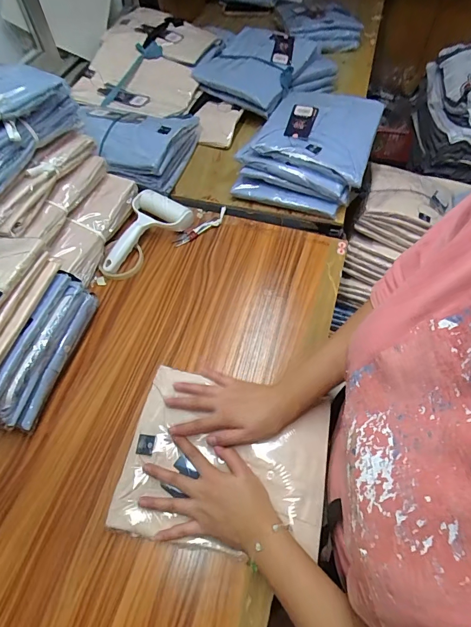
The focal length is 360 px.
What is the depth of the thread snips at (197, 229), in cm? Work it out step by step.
Edge pixels: (175, 246), (226, 211)
Actual size ≈ 11.9 cm
Apparent size = √((226 − 175)² + (246 − 211)²) = 62 px
Distance from the camera = focal length × actual size / apparent size = 360 × 11.9 / 62 = 69.1 cm
